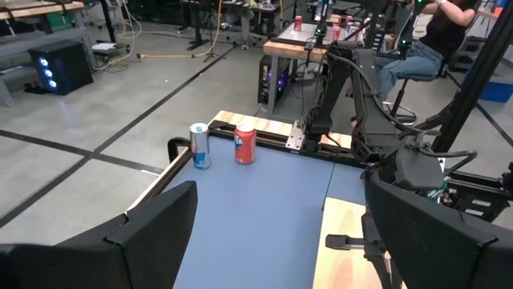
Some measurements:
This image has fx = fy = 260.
Edge to edge, the red can at pixel x=244, y=131 spans 2.4 in.
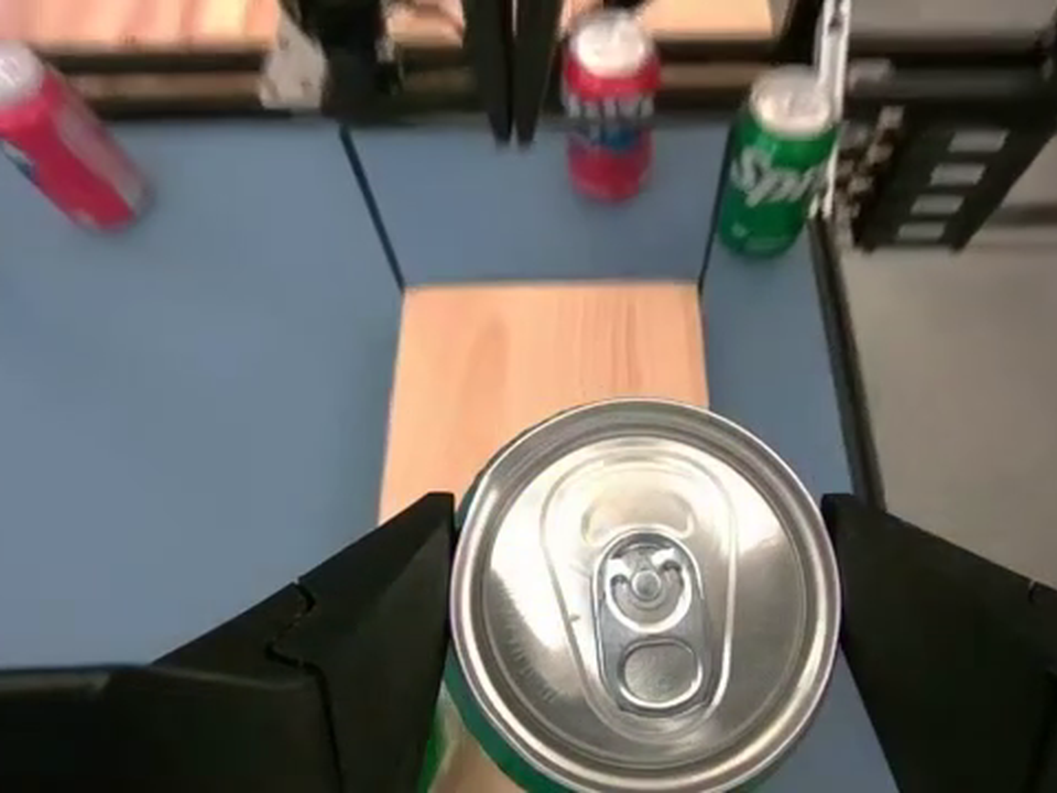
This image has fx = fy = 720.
Edge to edge, the green aluminium soda can at pixel x=785, y=128 spans 2.5 in.
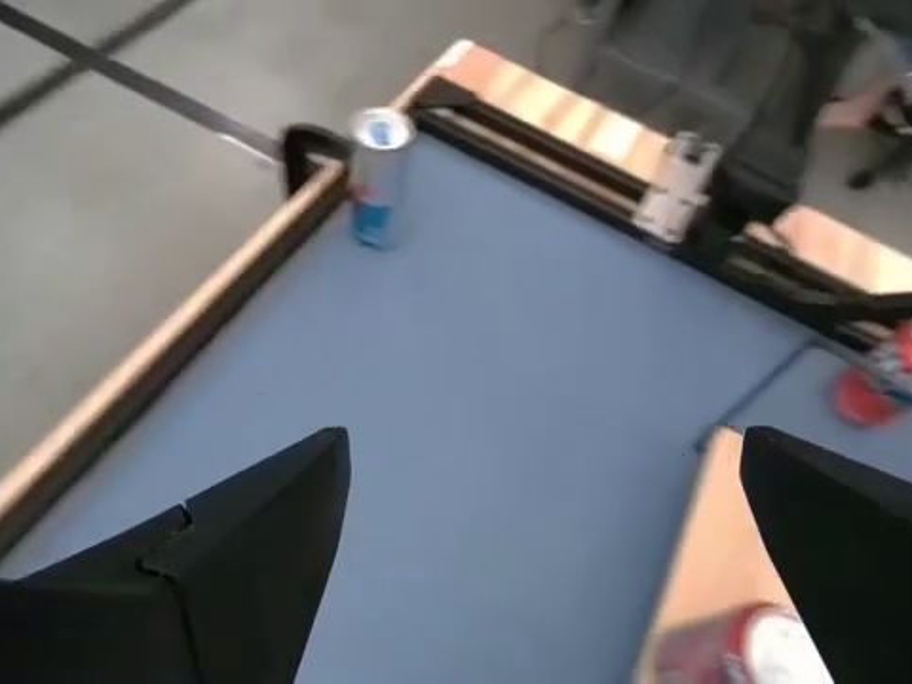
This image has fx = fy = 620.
Edge to edge, the slim blue can at pixel x=380, y=126 spans 2.0 in.
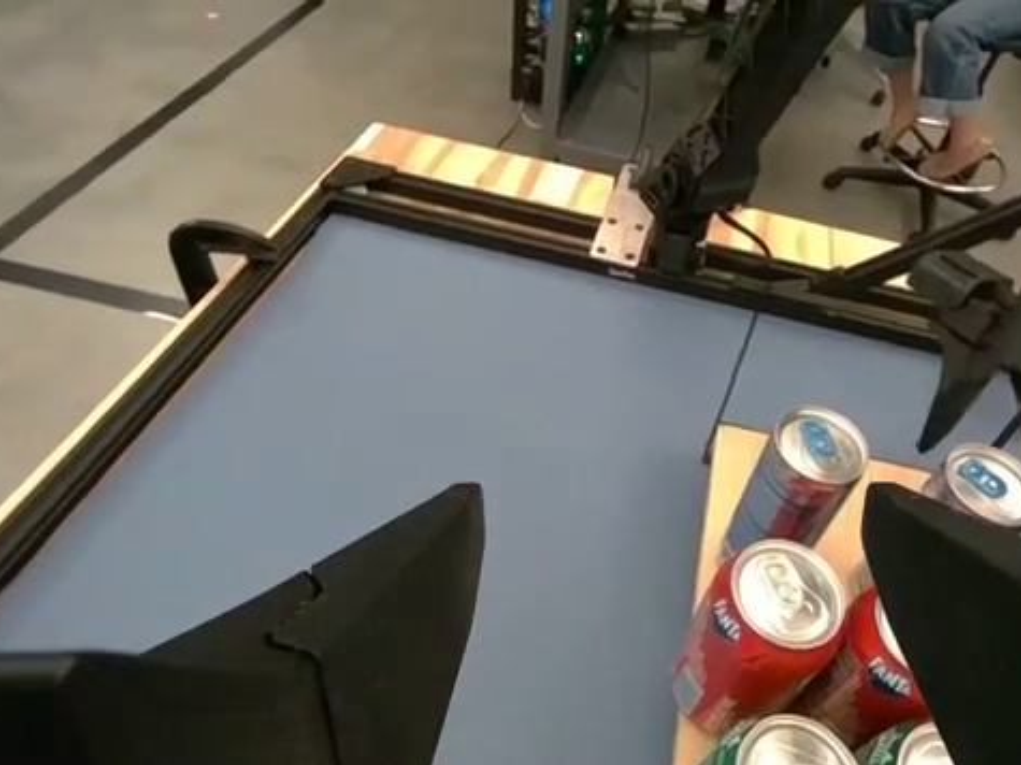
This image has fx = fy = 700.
Edge to edge, the canned beverage at pixel x=764, y=637 spans 2.3 in.
